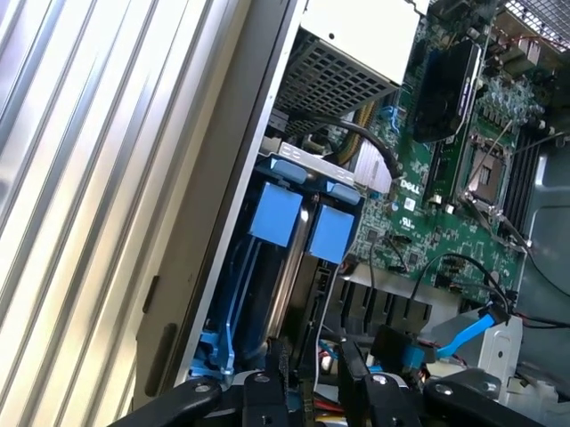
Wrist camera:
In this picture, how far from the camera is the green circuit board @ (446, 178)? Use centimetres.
Roughly 36.1 centimetres.
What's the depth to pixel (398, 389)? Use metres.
It's 0.090 metres away.
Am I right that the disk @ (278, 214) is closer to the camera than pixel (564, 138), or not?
yes
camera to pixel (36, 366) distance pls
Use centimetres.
I'd estimate 26.4 centimetres.
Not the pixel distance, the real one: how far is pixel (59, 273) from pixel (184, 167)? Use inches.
Close to 5.1 inches.
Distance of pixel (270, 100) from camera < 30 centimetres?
yes
